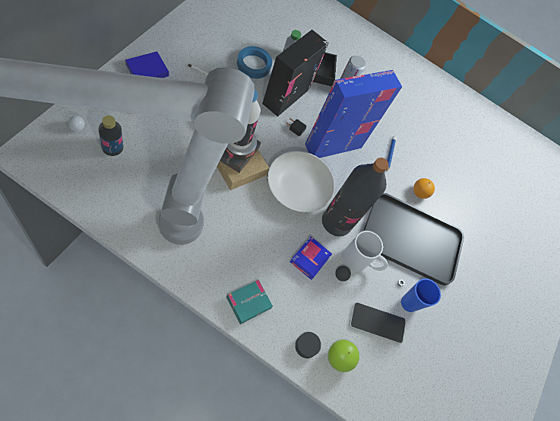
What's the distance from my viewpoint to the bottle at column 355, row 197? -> Around 115 cm.
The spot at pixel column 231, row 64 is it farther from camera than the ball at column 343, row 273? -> Yes.
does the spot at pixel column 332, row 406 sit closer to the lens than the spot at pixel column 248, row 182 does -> Yes.
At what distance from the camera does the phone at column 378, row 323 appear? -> Around 125 cm.
